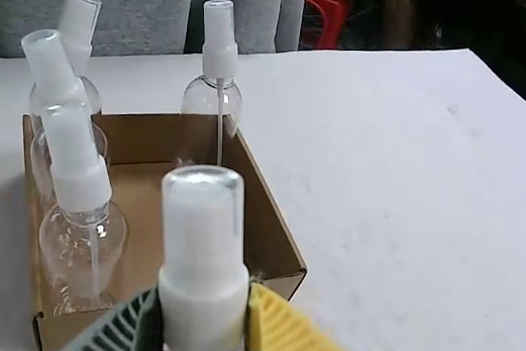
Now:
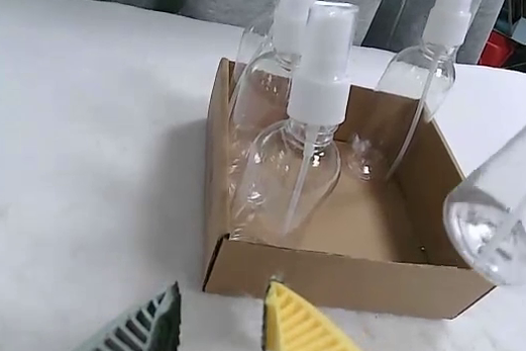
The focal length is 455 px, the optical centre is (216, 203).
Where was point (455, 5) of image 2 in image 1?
[222, 43]
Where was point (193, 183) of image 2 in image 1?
[24, 244]
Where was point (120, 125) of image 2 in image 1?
out of view
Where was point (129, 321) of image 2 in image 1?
on the gripper
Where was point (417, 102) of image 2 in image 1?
[220, 122]
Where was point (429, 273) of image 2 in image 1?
hidden
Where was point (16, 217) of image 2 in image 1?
out of view
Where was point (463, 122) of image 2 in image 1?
[283, 113]
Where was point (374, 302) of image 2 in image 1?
hidden
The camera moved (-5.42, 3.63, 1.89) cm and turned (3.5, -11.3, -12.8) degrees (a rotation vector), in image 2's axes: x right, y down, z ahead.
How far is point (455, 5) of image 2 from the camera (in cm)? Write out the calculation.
Match in image 1: (222, 43)
Lens distortion: small
Without the rotation = (222, 43) rotated by (-3.5, 11.3, 12.8) degrees = (344, 85)
Shift in x = 344 - 455 = -111 px
Pixels from centre = 344 - 216 = 128 px
Depth = (focal length * move right - pixels from centre * move ahead) / shift = (455 * (-5.42) - 128 * 1.89) / (-111) = (-2466.1 - 241.92) / (-111) = -2708.02 / (-111) = 24.4 cm
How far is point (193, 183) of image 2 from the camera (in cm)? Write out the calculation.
Match in image 1: (24, 244)
Lens distortion: small
Without the rotation = (24, 244) rotated by (-3.5, 11.3, 12.8) degrees = (115, 237)
Shift in x = 115 - 193 = -78 px
Pixels from centre = 115 - 216 = -101 px
Depth = (focal length * move right - pixels from centre * move ahead) / shift = (455 * (-5.42) - (-101) * 1.89) / (-78) = (-2466.1 - (-190.89)) / (-78) = -2275.21 / (-78) = 29.2 cm
